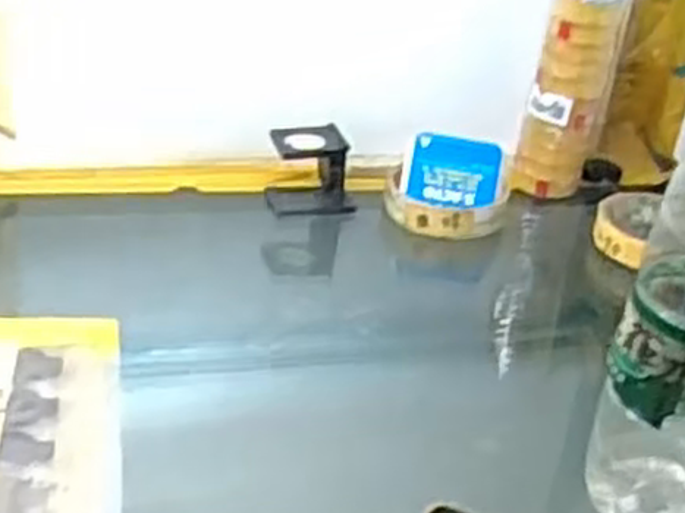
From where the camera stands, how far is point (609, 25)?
0.765 meters

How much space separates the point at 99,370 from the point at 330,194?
252 millimetres

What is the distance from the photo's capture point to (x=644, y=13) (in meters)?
0.883

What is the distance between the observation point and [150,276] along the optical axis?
2.695ft

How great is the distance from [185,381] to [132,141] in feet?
0.619

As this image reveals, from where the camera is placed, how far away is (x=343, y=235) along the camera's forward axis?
79.0cm

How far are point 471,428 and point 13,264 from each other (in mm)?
364

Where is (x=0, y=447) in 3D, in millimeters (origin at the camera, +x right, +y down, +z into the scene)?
(-153, 86, 499)

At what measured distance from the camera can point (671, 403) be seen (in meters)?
0.455

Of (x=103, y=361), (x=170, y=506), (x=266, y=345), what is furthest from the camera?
(x=266, y=345)

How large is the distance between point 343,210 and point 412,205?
0.160ft

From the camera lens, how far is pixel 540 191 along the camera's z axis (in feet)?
2.679

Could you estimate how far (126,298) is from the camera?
0.830m

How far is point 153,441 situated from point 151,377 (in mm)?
88

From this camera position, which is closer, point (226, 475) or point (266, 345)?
point (226, 475)

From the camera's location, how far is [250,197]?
2.552ft

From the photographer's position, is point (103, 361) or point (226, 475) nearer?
point (103, 361)

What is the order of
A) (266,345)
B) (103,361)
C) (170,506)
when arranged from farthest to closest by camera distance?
(266,345), (170,506), (103,361)

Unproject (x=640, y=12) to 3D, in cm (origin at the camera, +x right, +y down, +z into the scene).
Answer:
(24.0, -19.6, 88.4)

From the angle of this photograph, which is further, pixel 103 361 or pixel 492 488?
pixel 492 488

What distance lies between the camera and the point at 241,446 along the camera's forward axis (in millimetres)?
793

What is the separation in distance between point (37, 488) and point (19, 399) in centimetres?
6.4

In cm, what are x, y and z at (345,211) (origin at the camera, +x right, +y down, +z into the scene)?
(0.2, -3.1, 75.7)
